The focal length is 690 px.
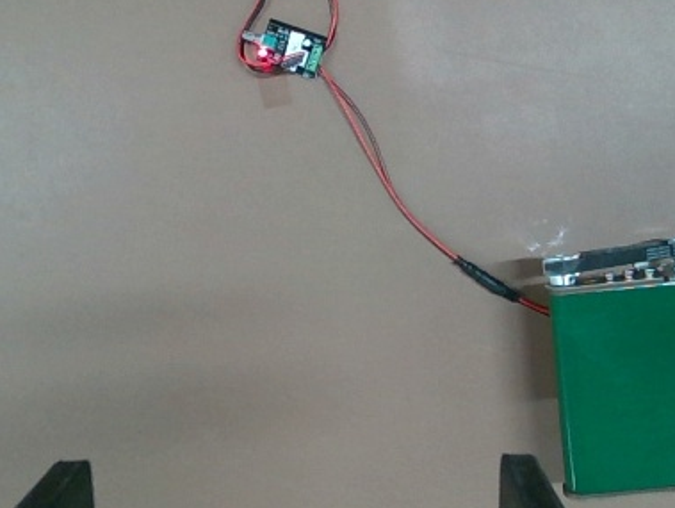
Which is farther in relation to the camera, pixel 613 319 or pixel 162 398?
pixel 162 398

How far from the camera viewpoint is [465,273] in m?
0.566

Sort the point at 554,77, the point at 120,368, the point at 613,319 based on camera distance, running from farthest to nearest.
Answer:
1. the point at 120,368
2. the point at 554,77
3. the point at 613,319

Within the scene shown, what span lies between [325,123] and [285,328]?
0.171 m

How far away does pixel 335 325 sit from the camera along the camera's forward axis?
57.4 centimetres

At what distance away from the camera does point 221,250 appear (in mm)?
570

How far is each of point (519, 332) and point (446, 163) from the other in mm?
151

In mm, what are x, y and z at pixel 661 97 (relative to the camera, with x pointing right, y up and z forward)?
(260, 126, 543)

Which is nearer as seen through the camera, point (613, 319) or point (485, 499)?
point (613, 319)

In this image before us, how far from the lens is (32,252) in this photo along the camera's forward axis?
57.6 centimetres

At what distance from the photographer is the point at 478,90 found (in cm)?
54.8

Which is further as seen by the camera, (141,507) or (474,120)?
(141,507)

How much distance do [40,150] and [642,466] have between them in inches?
20.77

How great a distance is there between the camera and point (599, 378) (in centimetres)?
50.4

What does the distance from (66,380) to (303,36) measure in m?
0.347

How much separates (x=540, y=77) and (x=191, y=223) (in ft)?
1.008

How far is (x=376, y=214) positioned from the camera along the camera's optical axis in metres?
0.563

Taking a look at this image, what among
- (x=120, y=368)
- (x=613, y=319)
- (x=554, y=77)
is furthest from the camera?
(x=120, y=368)

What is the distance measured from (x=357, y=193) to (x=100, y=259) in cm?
21.9

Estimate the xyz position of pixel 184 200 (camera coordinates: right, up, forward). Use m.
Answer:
(-0.126, 0.045, 0.567)

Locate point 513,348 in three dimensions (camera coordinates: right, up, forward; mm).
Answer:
(145, -77, 572)

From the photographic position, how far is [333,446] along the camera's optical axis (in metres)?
0.586

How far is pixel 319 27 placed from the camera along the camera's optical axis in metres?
0.546
